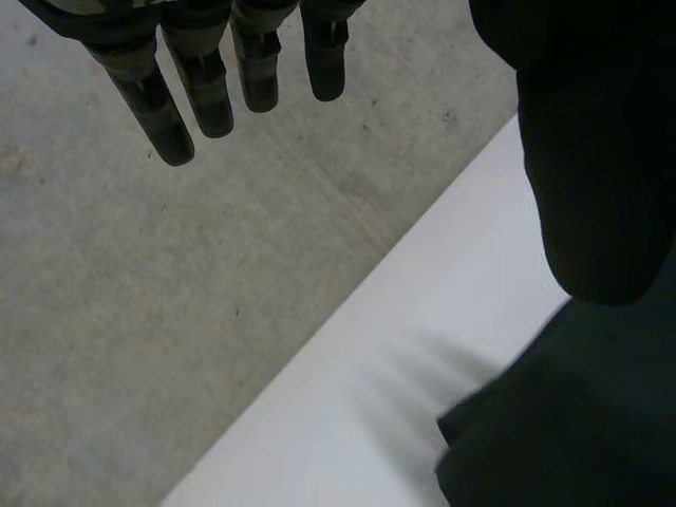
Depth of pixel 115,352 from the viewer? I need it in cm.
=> About 51.4 cm
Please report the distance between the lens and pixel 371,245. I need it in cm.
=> About 60.1 cm
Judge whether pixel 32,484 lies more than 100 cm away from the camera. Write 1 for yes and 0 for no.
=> 0
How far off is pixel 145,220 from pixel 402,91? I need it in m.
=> About 0.396 m
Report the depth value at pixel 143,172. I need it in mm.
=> About 510 mm
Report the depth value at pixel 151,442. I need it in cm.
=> About 53.3 cm
